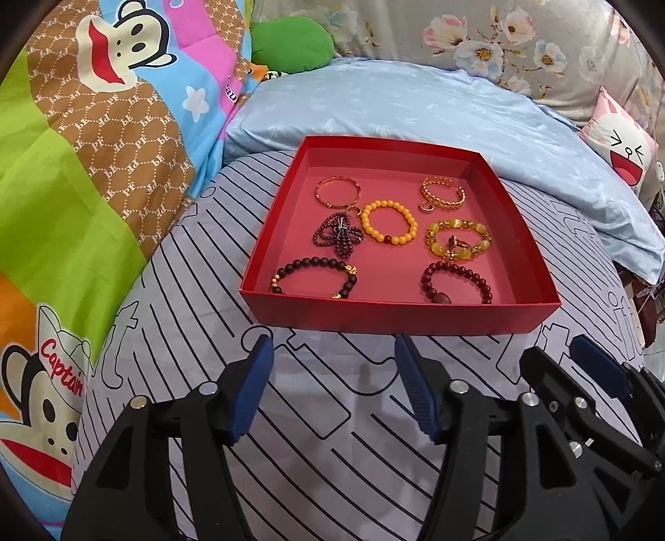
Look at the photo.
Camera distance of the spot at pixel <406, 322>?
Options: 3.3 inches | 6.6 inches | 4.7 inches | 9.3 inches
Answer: 6.6 inches
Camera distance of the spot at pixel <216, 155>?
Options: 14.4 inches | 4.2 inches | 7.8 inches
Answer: 14.4 inches
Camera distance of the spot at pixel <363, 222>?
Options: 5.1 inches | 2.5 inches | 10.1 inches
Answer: 10.1 inches
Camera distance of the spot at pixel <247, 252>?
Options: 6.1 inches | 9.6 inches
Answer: 9.6 inches
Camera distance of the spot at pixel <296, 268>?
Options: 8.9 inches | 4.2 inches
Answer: 8.9 inches
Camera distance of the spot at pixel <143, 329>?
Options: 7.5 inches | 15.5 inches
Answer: 7.5 inches
